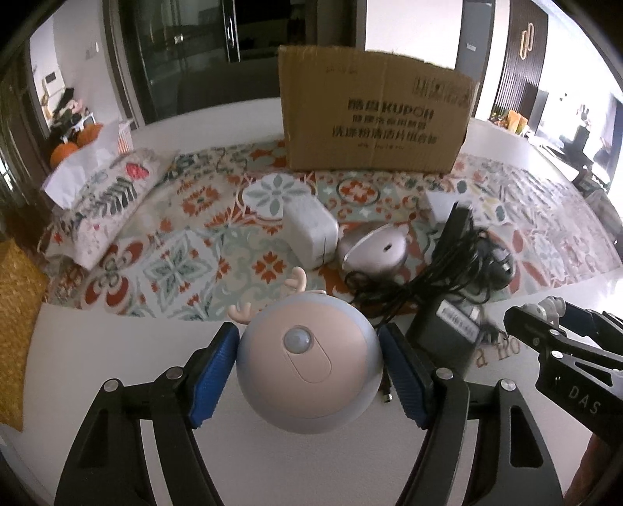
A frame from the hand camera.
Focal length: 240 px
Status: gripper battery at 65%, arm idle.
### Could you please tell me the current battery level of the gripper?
65%

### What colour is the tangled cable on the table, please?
Black

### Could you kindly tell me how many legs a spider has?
A spider has eight legs.

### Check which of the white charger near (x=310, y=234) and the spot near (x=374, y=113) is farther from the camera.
The spot near (x=374, y=113) is deeper.

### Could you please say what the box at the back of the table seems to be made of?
Cardboard

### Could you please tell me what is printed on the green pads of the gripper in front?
The pads on the gripper in front are blue, not green, and no print is visible on them.

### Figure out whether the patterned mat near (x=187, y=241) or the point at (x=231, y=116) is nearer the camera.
That would be the patterned mat near (x=187, y=241).

